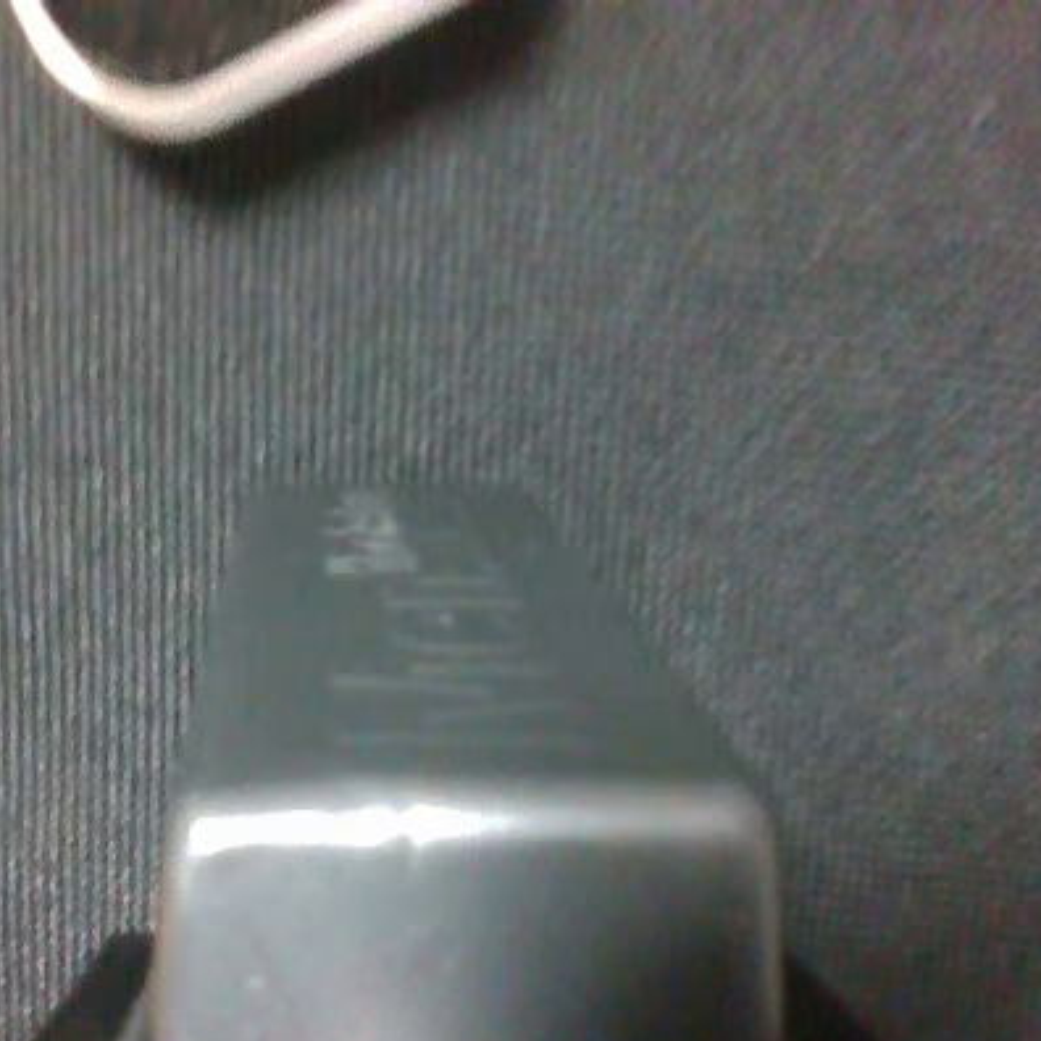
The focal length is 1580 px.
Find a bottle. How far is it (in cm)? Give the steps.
Pixel: (453, 871)
Edges: (164, 872), (776, 872)
Size in the image = 776 - 164 = 612 px
Physical size ≈ 3.6 cm
Depth = focal length · physical size / size in the image = 1580 · 3.6 / 612 = 9.3 cm
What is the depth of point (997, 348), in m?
0.197
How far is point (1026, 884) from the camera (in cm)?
21.3
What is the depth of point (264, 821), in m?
0.091
